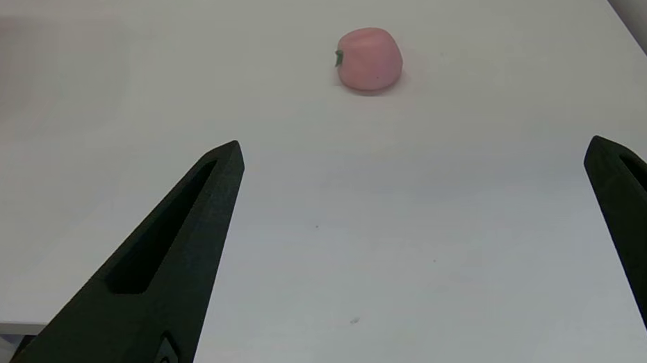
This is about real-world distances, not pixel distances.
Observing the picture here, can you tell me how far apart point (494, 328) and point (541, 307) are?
33mm

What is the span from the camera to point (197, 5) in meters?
0.554

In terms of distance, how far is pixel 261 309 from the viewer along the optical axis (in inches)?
10.63

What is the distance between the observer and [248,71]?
0.447 metres

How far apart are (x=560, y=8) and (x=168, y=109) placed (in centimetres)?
45.9

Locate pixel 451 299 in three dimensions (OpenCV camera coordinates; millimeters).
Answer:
(77, 71, 264)

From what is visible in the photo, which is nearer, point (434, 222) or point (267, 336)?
point (267, 336)

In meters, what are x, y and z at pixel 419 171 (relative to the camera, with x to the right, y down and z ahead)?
(0.074, -0.008, 0.339)

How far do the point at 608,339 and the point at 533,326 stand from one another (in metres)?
0.042

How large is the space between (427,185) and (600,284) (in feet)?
0.428

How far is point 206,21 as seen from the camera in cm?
52.2

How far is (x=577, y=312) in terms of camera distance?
0.251m

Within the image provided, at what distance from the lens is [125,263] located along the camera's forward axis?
8.5cm

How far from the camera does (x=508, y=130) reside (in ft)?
1.198

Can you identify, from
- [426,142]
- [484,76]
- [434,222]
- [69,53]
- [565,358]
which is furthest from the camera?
[69,53]

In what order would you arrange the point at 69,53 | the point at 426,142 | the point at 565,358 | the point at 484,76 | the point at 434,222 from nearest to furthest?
the point at 565,358
the point at 434,222
the point at 426,142
the point at 484,76
the point at 69,53

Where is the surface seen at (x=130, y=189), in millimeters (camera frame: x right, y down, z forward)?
(-140, 6, 345)

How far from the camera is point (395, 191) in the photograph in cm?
32.6

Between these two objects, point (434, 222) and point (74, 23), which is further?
point (74, 23)

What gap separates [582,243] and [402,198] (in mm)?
125

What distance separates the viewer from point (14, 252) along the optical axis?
0.312 metres

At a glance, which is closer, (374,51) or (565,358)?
(565,358)

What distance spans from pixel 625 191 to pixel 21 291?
32.4 cm
